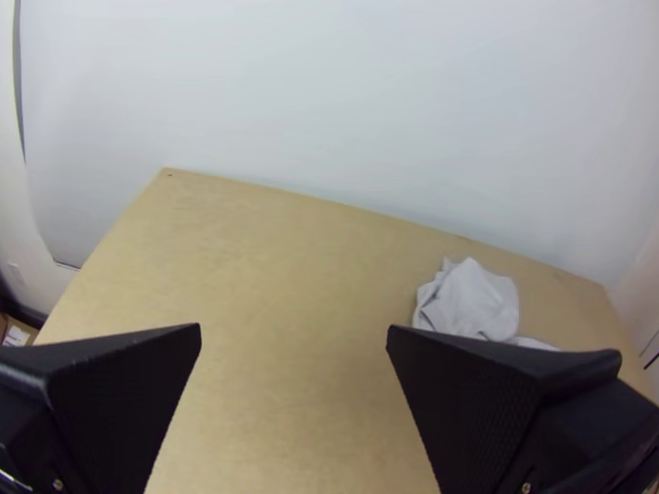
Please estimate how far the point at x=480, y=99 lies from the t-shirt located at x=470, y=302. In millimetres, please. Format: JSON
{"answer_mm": 343}

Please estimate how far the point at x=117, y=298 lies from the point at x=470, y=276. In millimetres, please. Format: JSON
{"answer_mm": 461}

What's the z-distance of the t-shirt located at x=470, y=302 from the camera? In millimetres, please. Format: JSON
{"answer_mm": 430}

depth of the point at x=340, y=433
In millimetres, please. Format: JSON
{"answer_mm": 257}

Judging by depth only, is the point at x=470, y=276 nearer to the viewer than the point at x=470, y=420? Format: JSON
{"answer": false}

